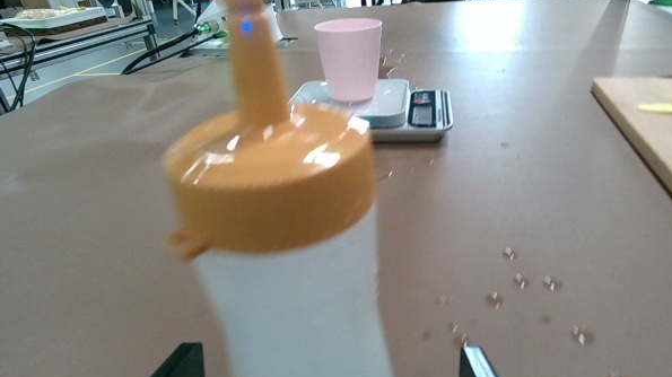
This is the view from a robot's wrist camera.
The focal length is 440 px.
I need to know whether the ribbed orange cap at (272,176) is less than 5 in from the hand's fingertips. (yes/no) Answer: Yes.
